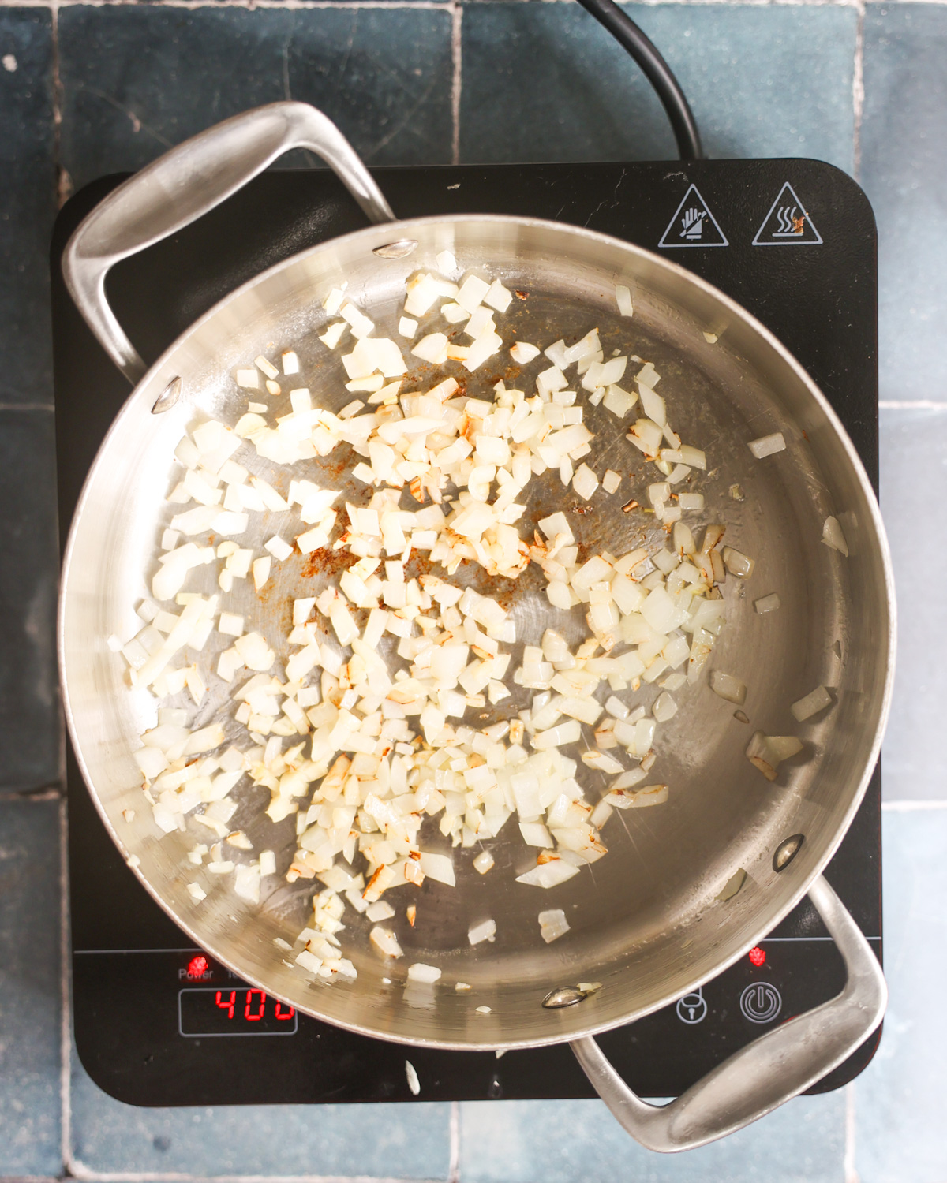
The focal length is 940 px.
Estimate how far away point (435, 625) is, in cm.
36.1
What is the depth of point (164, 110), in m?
0.37
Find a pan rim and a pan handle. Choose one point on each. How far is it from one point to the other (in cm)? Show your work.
Pan rim: at (766, 338), depth ≈ 31.3 cm
Pan handle: at (196, 198), depth ≈ 29.3 cm
Gap across the image ≈ 18.9 cm
Depth gap = 31.3 − 29.3 = 2.0 cm
Total distance = √(gap across the image² + depth gap²) = √(18.9² + 2.0²) = 19.0 cm
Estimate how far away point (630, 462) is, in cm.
36.0
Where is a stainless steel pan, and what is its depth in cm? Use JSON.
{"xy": [698, 756], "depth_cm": 37.0}
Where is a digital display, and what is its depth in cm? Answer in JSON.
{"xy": [232, 1013], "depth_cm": 35.3}
